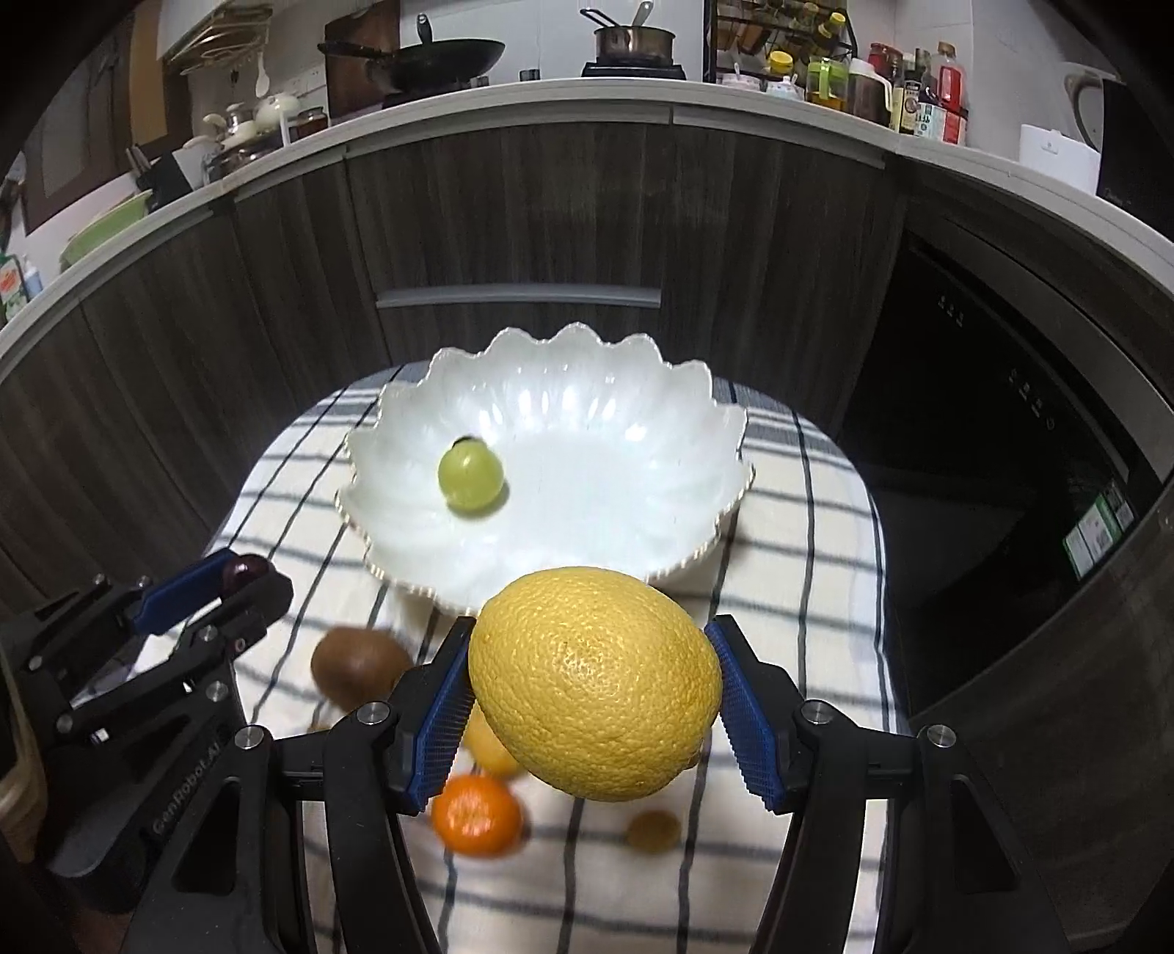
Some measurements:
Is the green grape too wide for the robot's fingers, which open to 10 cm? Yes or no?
no

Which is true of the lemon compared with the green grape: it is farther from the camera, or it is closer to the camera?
closer

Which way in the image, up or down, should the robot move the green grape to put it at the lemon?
down

